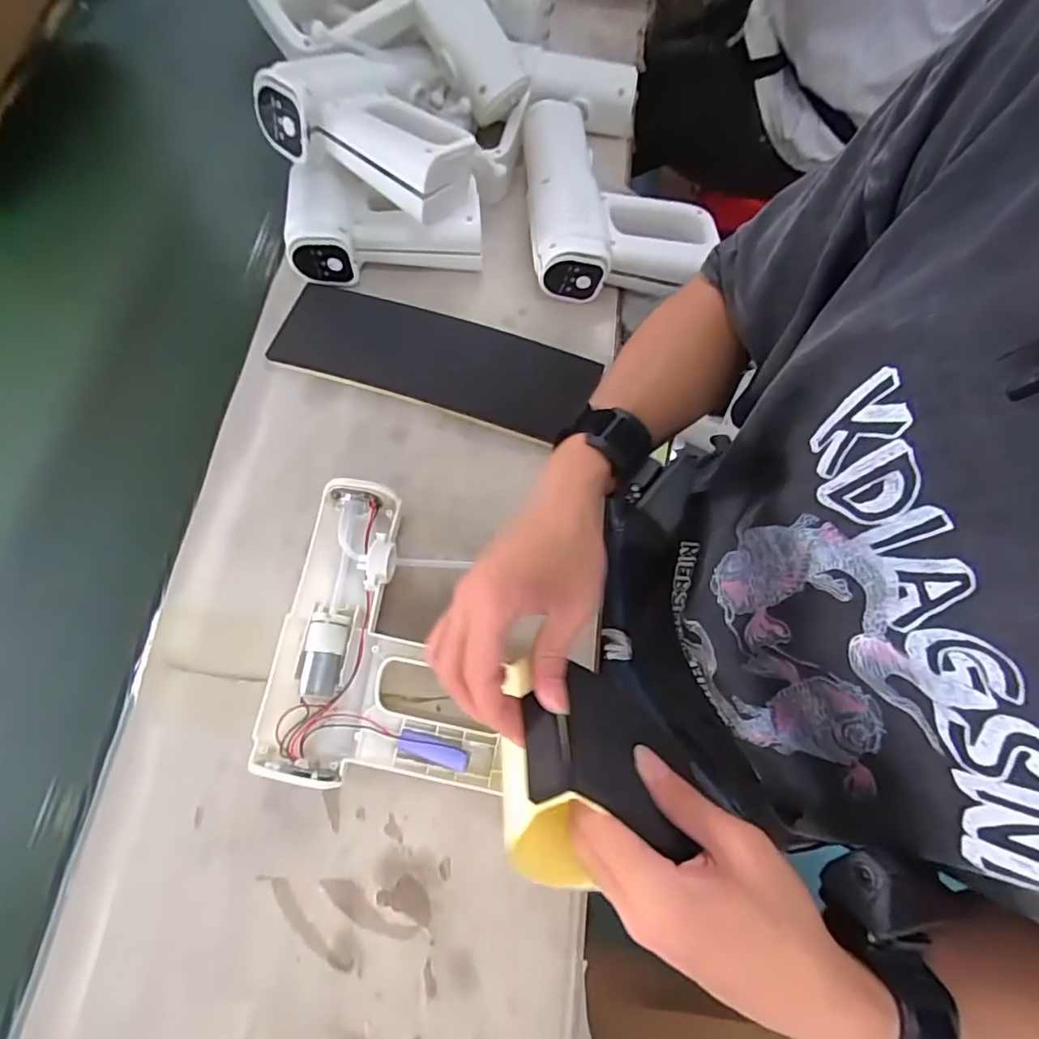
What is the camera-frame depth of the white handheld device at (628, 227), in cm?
55.4
